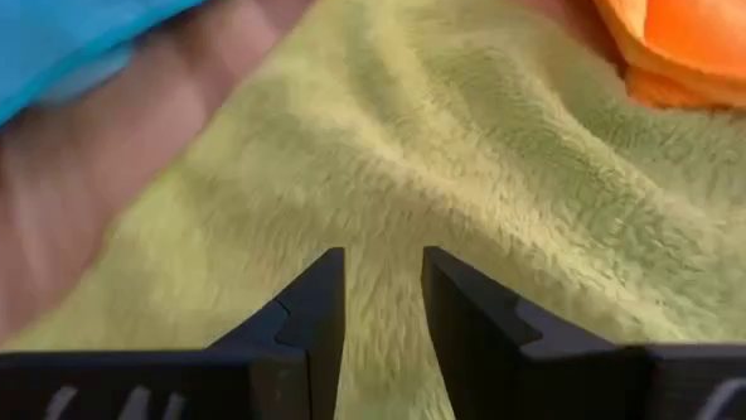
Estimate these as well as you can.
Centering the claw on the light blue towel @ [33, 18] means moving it 13.7cm to the left and 6.5cm up.
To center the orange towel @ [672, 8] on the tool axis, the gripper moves 11.6cm to the right and 6.8cm up.
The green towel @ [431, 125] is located 7.2cm from the end effector's fingertips.
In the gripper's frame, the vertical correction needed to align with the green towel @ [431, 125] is 2.5cm up.
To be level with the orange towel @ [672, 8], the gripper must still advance 7.8cm.
